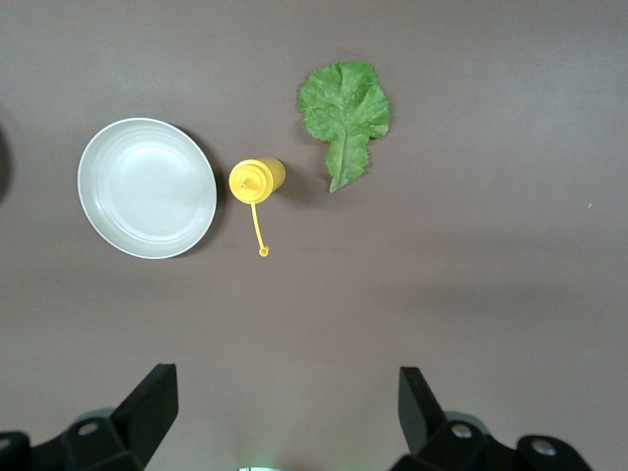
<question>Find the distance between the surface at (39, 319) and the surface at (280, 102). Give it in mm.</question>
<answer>518 millimeters.</answer>
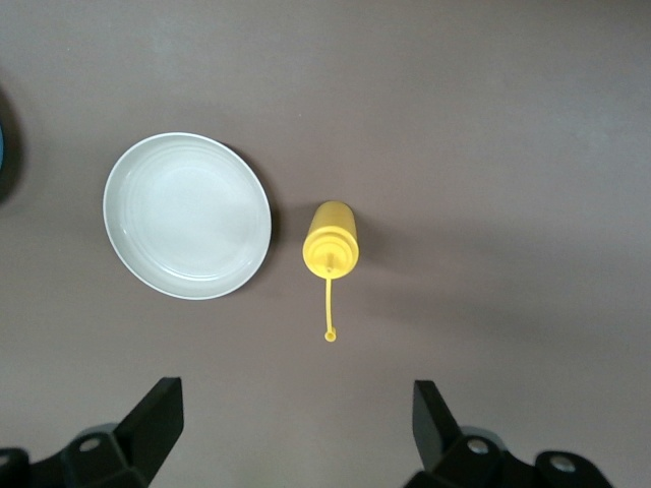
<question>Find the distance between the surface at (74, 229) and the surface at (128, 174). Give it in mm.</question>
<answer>117 millimeters.</answer>
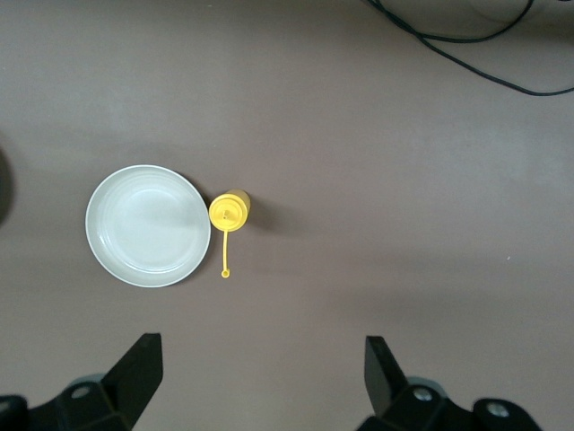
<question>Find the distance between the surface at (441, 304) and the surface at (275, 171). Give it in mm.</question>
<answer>368 millimeters.</answer>
